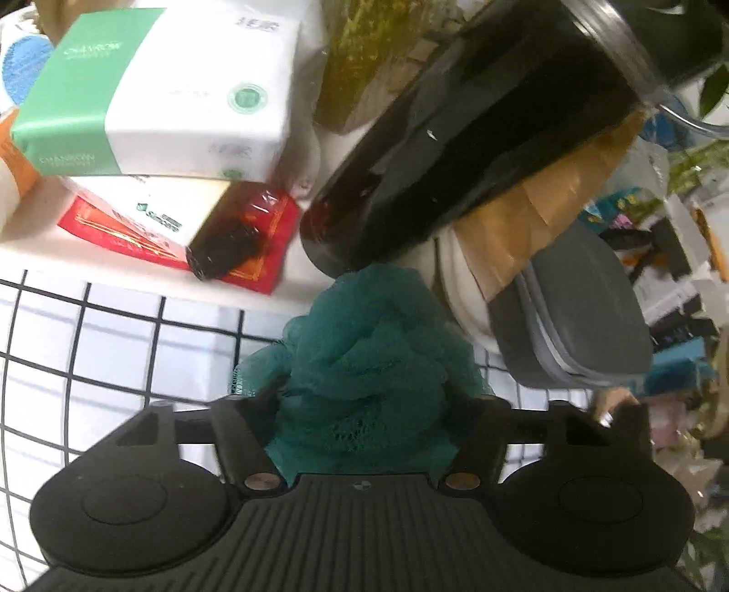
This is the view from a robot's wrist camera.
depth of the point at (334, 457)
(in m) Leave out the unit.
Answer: 0.099
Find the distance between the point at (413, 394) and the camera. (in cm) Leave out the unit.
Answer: 10.4
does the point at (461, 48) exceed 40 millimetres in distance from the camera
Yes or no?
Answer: yes
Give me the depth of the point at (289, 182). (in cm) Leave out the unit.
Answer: 19.3
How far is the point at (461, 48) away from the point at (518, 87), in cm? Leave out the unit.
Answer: 2.5
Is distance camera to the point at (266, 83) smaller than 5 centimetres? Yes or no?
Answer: no
